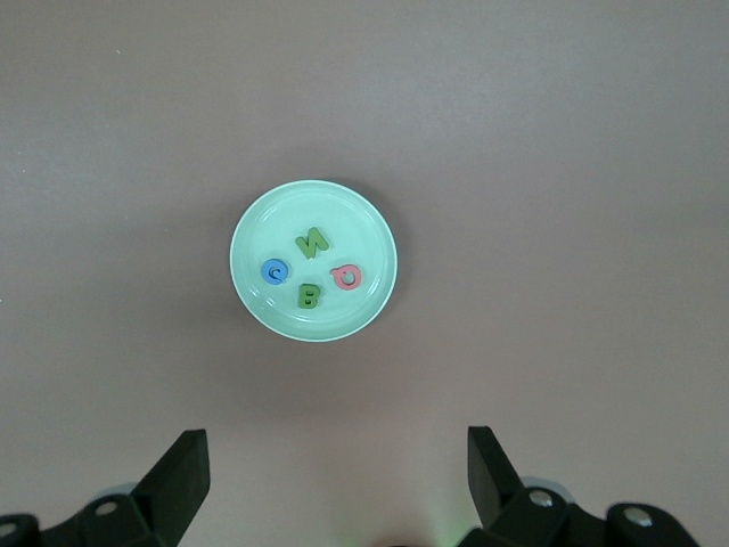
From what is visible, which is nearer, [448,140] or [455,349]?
[448,140]

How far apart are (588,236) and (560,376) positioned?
0.191 meters

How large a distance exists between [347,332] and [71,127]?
40.2 centimetres

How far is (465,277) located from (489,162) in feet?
0.462

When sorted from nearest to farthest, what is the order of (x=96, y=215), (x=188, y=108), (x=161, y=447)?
(x=188, y=108) → (x=96, y=215) → (x=161, y=447)

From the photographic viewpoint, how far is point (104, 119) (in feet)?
1.647

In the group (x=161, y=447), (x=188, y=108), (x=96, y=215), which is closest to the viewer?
(x=188, y=108)

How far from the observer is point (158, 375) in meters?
0.595

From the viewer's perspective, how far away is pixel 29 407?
0.612 m

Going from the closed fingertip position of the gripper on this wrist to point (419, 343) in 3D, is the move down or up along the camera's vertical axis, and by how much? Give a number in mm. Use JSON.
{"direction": "down", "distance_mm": 29}

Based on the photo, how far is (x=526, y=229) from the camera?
1.747 ft

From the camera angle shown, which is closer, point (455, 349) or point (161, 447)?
point (455, 349)

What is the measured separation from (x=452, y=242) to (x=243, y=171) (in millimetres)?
264

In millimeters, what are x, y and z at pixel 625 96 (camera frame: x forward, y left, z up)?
(489, -290, 200)

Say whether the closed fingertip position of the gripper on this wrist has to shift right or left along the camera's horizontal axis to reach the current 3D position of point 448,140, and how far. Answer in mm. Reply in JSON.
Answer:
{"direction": "right", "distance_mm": 104}

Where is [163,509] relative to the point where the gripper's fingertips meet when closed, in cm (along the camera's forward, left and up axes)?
(-4.7, 4.4, -0.3)

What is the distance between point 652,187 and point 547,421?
1.085ft

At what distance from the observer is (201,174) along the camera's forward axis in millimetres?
519

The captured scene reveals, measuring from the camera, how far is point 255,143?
20.01 inches

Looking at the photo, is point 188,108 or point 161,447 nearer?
point 188,108

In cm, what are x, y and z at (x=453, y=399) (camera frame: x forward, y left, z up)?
(59.9, -11.8, -16.9)

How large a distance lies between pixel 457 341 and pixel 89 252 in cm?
48.0

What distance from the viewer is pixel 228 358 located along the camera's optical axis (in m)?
0.586

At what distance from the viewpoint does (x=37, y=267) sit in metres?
0.553

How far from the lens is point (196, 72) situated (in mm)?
487

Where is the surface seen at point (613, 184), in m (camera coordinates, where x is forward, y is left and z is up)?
(0.516, -0.290, 0.108)

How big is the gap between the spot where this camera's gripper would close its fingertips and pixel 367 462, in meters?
0.511
